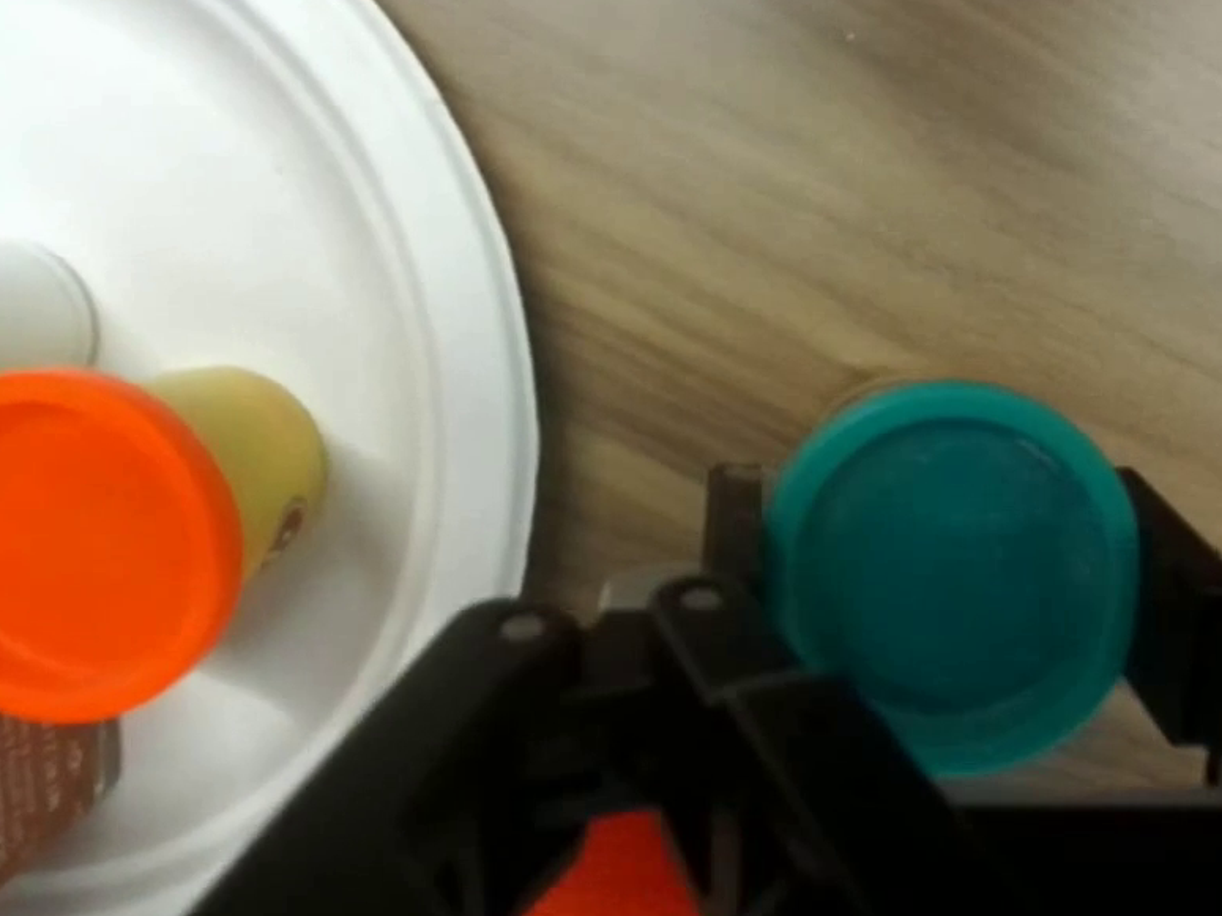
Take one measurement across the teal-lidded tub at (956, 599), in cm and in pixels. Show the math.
Actual size ≈ 5.0 cm
Opposite edges: (813, 432), (1107, 695)
Size in pixels = √((1107 - 813)² + (695 - 432)²) = 394 px
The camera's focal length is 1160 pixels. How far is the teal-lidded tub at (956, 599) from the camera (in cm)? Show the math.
Distance from the camera = focal length · actual size / size in pixels = 1160 · 5.0 / 394 = 14.7 cm
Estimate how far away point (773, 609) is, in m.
0.150
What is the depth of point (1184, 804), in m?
0.097
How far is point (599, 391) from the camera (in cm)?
21.0
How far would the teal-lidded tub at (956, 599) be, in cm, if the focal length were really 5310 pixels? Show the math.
Distance from the camera = focal length · actual size / size in pixels = 5310 · 5.0 / 394 = 67.4 cm
